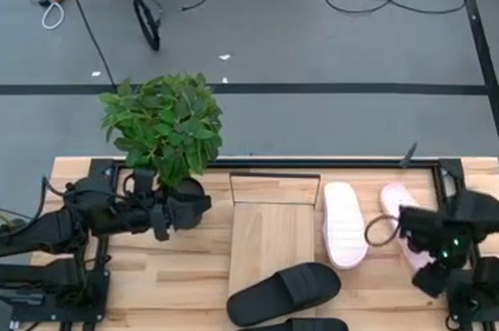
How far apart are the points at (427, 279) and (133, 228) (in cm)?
57.0
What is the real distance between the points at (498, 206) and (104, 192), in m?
0.64
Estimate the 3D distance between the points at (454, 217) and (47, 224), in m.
0.69
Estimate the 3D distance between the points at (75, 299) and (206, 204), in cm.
39.4
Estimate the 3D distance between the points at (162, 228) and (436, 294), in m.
0.54
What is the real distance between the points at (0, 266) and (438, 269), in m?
0.85
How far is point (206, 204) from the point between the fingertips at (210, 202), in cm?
2.5
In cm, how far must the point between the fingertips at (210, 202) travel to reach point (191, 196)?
4.1
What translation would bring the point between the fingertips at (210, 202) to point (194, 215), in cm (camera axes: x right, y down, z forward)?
-2.5, 2.6, -2.8
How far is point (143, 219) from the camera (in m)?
0.76
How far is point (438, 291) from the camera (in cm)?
86.2
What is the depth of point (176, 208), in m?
0.76
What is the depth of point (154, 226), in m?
0.70
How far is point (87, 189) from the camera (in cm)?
69.3
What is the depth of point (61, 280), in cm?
88.1
